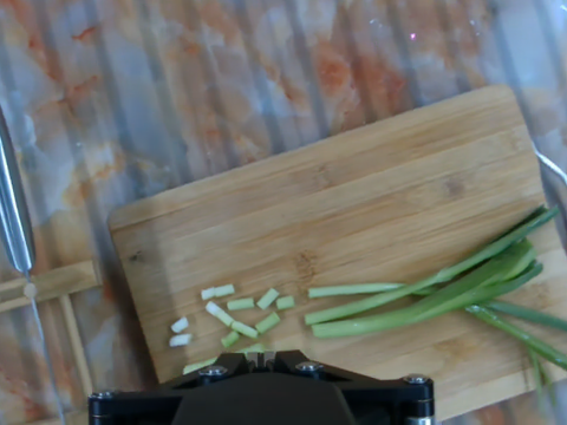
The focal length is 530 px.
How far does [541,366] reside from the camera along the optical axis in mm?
419

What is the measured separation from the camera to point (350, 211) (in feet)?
1.393

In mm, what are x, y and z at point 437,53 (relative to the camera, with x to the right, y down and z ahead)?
(128, -132, 452)

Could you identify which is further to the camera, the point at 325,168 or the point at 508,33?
the point at 508,33

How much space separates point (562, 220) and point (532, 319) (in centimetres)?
8.7

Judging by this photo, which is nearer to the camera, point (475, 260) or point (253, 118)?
point (475, 260)

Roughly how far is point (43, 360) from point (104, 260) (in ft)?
0.309

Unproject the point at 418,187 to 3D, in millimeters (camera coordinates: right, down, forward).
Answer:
(107, -20, 428)

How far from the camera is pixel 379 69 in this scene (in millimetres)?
450

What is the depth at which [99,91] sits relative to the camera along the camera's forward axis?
1.449 ft

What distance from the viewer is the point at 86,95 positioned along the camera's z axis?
44.1 cm

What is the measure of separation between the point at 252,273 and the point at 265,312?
3.2 centimetres

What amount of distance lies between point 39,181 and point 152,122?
0.105m

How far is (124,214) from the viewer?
0.420 m

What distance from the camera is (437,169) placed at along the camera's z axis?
429 millimetres

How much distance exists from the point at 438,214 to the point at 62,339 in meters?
0.319

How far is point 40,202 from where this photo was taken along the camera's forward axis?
1.427 feet

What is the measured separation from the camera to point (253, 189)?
0.424 meters

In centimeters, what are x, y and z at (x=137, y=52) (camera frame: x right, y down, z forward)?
(-12.2, -13.3, 44.4)

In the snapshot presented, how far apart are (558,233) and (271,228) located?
0.768 ft

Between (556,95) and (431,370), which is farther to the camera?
(556,95)
